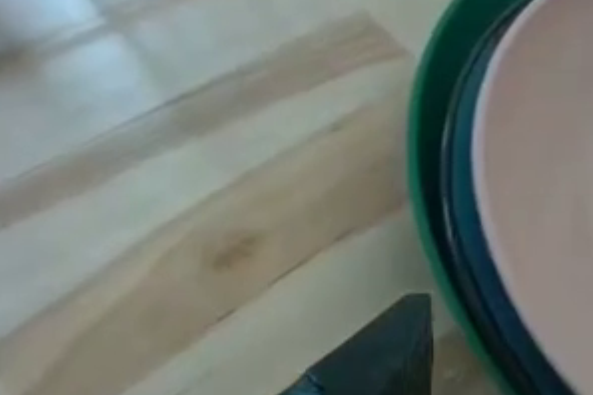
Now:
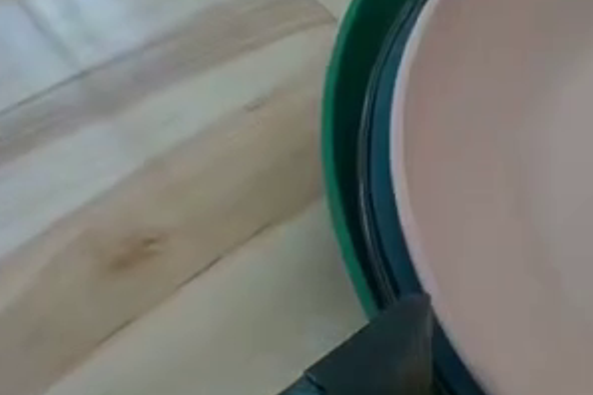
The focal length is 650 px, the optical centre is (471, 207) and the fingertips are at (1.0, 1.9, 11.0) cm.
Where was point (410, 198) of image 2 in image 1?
[491, 206]
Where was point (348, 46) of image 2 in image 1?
[426, 80]
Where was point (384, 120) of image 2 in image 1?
[464, 141]
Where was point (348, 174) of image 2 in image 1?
[431, 188]
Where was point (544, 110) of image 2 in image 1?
out of view
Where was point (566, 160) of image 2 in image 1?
out of view
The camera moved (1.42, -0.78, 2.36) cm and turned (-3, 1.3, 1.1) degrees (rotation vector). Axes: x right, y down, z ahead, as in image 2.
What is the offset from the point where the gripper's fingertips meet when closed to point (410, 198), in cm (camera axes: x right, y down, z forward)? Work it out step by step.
In image 1: (491, 206)
Lens distortion: small
Corrected for the turn = (491, 206) rotated by (3, -1.3, -1.1) degrees = (476, 172)
Shift in x = 476 - 410 = 66 px
Pixels from centre = 476 - 471 = 5 px
Depth = (focal length · move right - pixels from centre · move ahead) / shift = (650 · 1.42 - 5 · 2.36) / 66 = (923 - 11.8) / 66 = 911.2 / 66 = 13.8 cm
Right of the camera = (x - centre x) · depth / focal length = (410 - 471) · 13.8 / 650 = -1.3 cm
Down from the camera = (y - centre y) · depth / focal length = (198 - 207) · 13.8 / 650 = -0.2 cm
From the fingertips = (right, down, depth) - fingertips = (-1.3, -0.2, 13.8) - (1.0, 1.9, 11.0) = (-2.3, -2.1, 2.8) cm
Between the fingers? no
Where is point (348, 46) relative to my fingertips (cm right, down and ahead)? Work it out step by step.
In image 1: (426, 80)
Lens distortion: small
Corrected for the turn = (426, 80) rotated by (3, -1.3, -1.1) degrees = (408, 45)
Shift in x = 408 - 348 = 60 px
Pixels from centre = 408 - 471 = -63 px
Depth = (focal length · move right - pixels from centre · move ahead) / shift = (650 · 1.42 - (-63) · 2.36) / 60 = (923 - (-148.68)) / 60 = 1071.68 / 60 = 17.9 cm
Right of the camera = (x - centre x) · depth / focal length = (348 - 471) · 17.9 / 650 = -3.4 cm
Down from the camera = (y - centre y) · depth / focal length = (46 - 207) · 17.9 / 650 = -4.4 cm
From the fingertips = (right, down, depth) - fingertips = (-3.4, -4.4, 17.9) - (1.0, 1.9, 11.0) = (-4.4, -6.3, 6.9) cm
Between the fingers? no
